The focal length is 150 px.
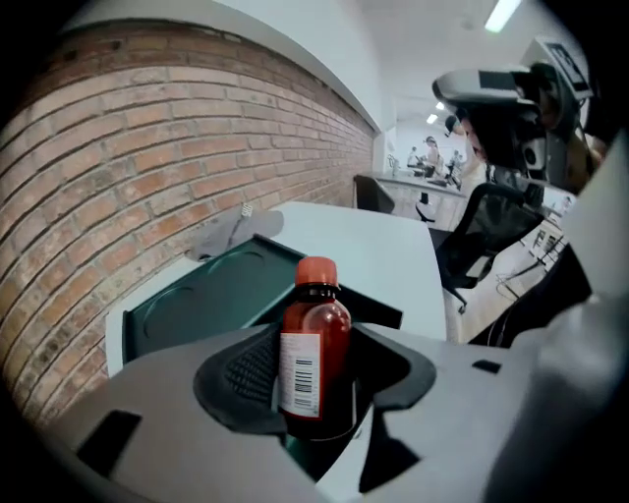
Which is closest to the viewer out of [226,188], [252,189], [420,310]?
[420,310]

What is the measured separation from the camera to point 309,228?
45.2cm

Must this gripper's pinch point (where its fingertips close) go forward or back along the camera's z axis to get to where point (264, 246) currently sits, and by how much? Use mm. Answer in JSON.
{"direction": "forward", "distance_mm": 128}

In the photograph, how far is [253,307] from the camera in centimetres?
14.6

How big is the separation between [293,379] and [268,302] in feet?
0.305

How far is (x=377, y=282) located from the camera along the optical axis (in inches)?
10.28

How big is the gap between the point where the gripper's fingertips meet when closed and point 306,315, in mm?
34

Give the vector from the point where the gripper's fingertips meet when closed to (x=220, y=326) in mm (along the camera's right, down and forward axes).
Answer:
(-102, 22, 14)

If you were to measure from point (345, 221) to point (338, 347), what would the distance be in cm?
44.3

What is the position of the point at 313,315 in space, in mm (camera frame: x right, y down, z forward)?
(-1, 37, 81)

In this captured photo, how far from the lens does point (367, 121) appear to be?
1445 millimetres

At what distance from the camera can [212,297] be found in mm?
155

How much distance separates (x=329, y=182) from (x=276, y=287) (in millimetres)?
1065

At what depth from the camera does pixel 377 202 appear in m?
1.027

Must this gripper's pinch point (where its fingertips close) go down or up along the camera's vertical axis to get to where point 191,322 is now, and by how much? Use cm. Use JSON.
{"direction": "down", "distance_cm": 2.4}

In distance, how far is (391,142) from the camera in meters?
3.497

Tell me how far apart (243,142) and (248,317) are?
0.558m

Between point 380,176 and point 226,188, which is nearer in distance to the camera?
point 226,188

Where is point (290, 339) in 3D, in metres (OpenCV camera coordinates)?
(-0.014, 0.052, 0.079)

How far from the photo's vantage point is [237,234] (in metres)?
0.354

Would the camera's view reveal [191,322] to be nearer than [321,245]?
Yes

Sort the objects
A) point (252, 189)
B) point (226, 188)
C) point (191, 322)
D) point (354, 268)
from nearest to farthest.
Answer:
point (191, 322) < point (354, 268) < point (226, 188) < point (252, 189)

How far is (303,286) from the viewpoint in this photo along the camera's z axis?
93 mm

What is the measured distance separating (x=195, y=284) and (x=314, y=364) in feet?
0.629

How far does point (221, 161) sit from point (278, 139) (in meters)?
0.292

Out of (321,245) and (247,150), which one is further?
(247,150)

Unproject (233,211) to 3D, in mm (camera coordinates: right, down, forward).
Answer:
(-208, -102, 347)
